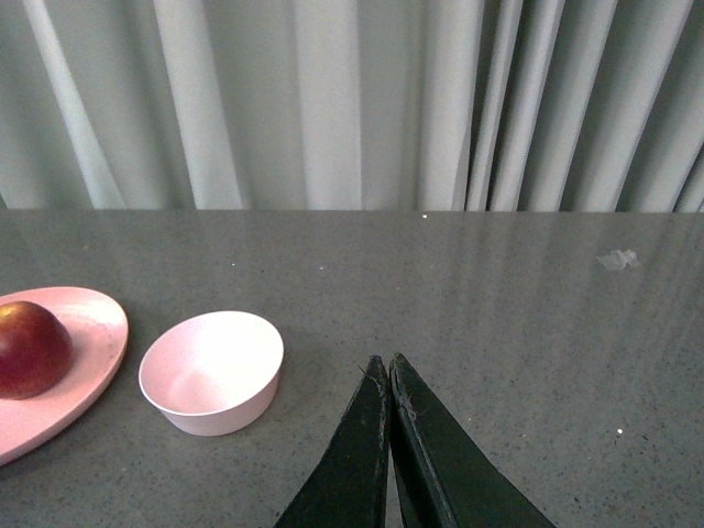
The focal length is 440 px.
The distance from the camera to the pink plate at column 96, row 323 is 47.1 centimetres.
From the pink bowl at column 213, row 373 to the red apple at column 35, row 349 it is 15.1 centimetres.
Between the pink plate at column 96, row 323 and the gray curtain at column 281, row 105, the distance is 39.1 centimetres.
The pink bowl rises 4.1 centimetres from the table.
